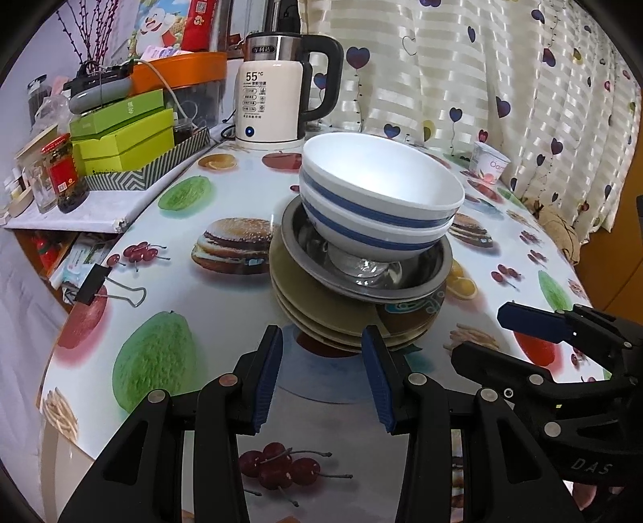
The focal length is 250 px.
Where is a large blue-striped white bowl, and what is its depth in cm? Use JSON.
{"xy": [360, 237], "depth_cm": 13.3}
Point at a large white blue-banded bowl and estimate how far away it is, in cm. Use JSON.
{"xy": [382, 180], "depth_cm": 18.3}
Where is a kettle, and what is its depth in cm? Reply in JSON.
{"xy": [275, 71], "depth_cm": 31.8}
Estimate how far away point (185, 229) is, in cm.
24.5
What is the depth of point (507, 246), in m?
0.31
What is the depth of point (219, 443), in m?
0.05
